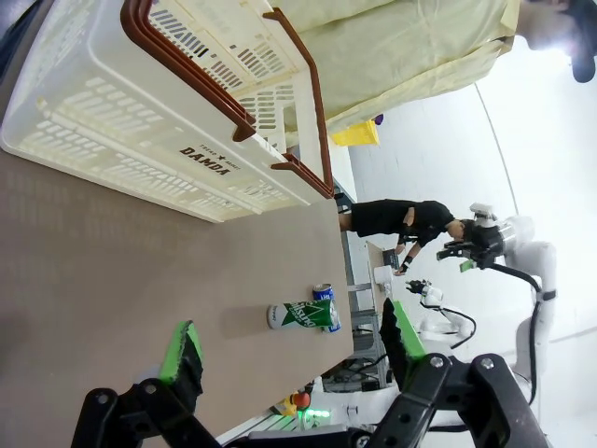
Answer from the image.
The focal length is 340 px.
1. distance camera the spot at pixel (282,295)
0.733 m
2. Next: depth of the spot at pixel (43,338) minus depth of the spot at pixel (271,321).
-0.420 m
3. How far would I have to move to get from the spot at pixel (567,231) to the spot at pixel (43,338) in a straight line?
5.045 m
